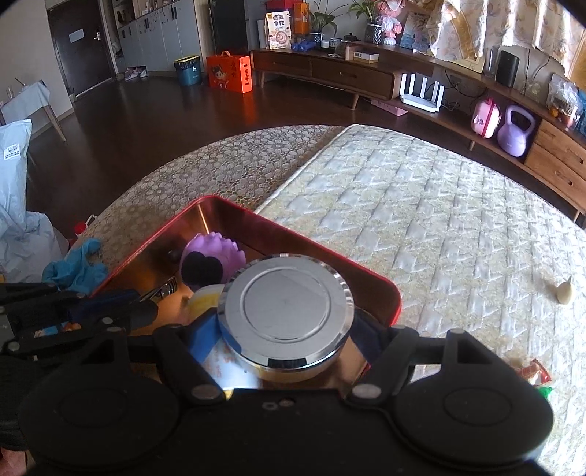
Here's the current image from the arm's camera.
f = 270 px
camera to the point at (162, 204) distance pls
Use a full sentence.

From the lens, the point at (162, 204) is about 0.33 m away.

When you look at this picture and think about how far things are from the camera, which would you say is nearer, the point at (164, 110) or the point at (253, 114)? Use a full sentence.

From the camera's viewpoint, the closer of the point at (164, 110) and the point at (253, 114) is the point at (253, 114).

depth check: the point at (461, 114) vs the point at (241, 74), which is farther
Use a full sentence.

When the point at (461, 114) and the point at (241, 74) are compared by camera distance, the farther is the point at (241, 74).

Report the depth value at the point at (212, 104). Use a full sentence.

The picture puts the point at (212, 104) at a depth of 1.81 m.

